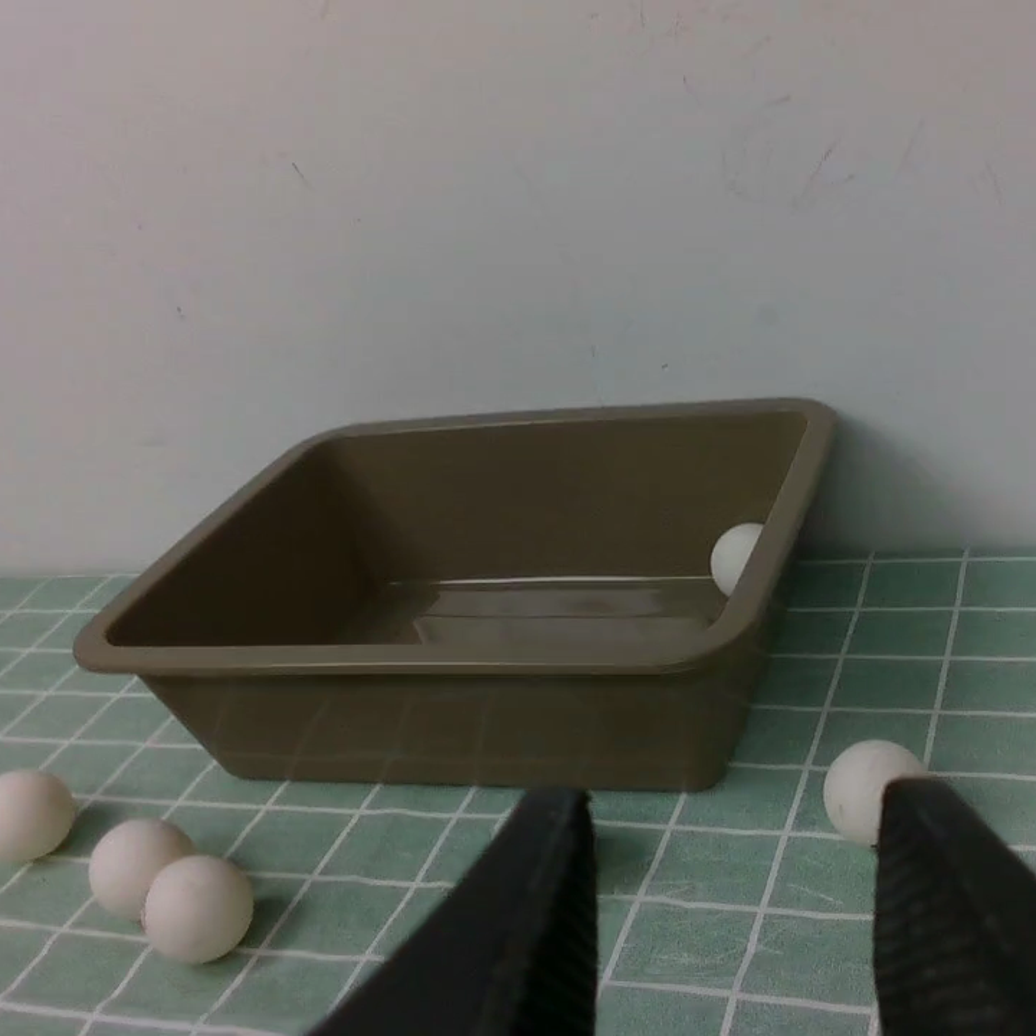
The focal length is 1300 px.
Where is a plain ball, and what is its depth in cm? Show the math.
Pixel: (23, 815)
Edges: (24, 770), (24, 861)
Size in pixels = 861 - 770 = 91 px
Physical size ≈ 3.9 cm
Distance = focal length · physical size / size in pixels = 1300 · 3.9 / 91 = 55.7 cm
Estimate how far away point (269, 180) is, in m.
0.66
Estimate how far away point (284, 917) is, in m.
0.52
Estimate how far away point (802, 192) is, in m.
0.60
